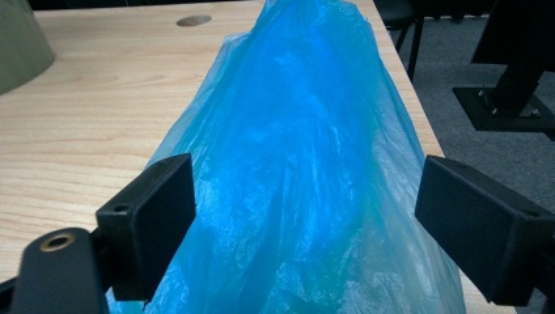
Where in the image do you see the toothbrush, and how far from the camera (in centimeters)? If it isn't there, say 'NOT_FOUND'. NOT_FOUND
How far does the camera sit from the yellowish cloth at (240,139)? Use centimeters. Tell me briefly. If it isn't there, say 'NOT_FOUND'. NOT_FOUND
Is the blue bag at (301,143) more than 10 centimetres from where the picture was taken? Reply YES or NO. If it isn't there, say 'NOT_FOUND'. YES
